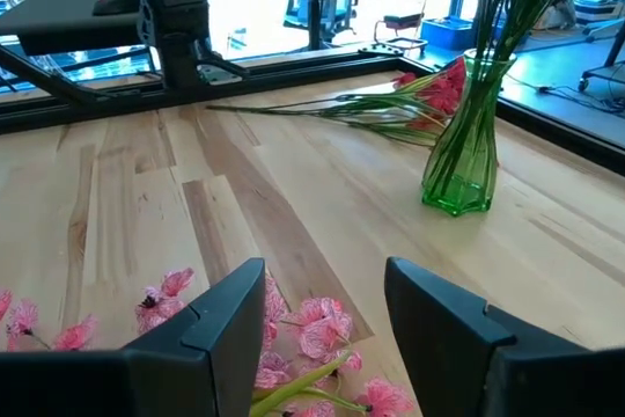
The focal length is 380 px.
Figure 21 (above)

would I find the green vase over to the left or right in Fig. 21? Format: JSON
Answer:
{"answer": "right"}
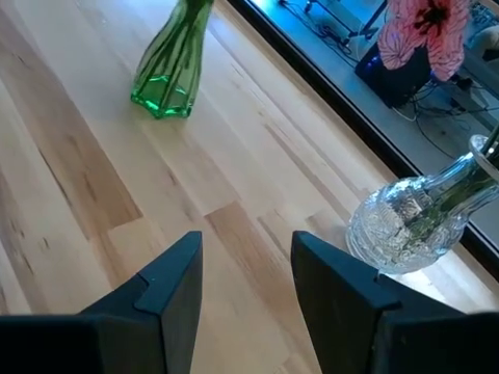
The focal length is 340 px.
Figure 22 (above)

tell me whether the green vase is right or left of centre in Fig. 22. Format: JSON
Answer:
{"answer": "left"}
